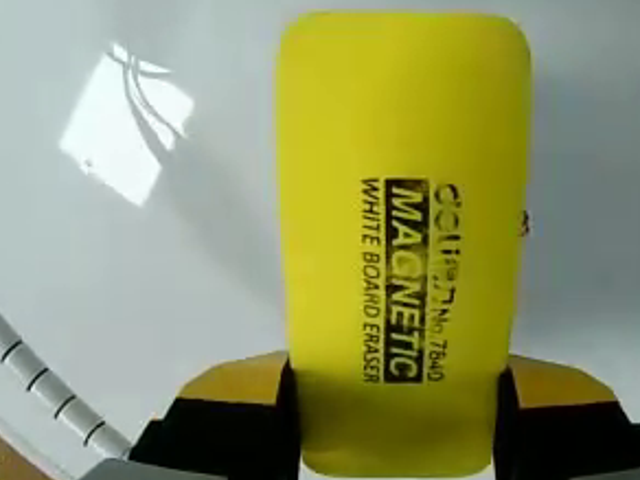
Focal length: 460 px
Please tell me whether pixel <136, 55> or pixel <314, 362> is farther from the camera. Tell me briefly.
Comparing pixel <314, 362> and pixel <136, 55>, the more distant object is pixel <136, 55>.
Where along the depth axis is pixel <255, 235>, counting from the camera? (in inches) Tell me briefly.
In this image, the depth of pixel <255, 235> is roughly 7.2 inches.
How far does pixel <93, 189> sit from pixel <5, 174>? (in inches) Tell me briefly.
The actual distance between pixel <5, 174> and pixel <93, 189> is close to 2.2 inches.
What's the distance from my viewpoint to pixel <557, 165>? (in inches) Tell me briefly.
Pixel <557, 165> sits 6.6 inches from the camera.
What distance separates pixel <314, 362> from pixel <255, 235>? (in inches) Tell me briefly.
Pixel <314, 362> and pixel <255, 235> are 3.8 inches apart.
